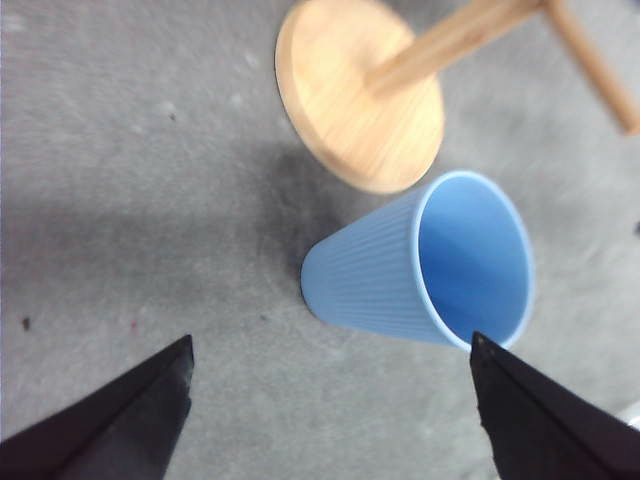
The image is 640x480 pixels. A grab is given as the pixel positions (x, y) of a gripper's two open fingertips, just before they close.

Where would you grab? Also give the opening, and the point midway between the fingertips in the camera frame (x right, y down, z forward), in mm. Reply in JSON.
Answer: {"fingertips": [[413, 180], [451, 354]], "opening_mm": 90, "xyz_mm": [50, 14, 231]}

